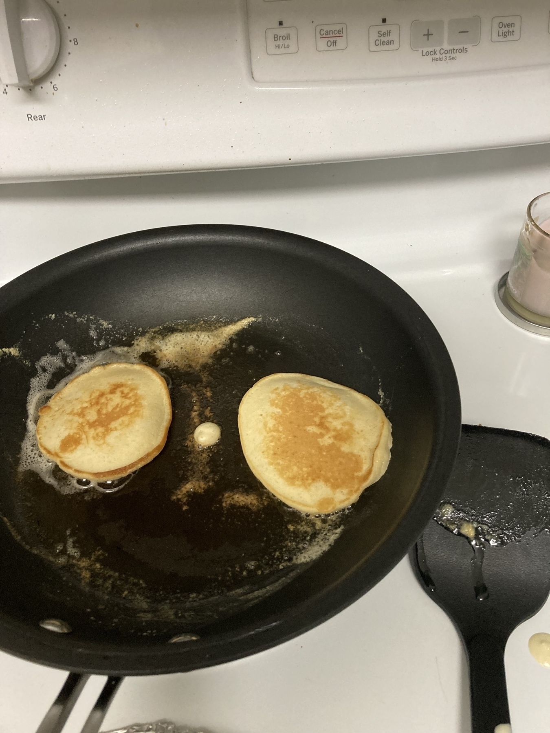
* **the pancake at (313, 440) physical width:** 95mm.
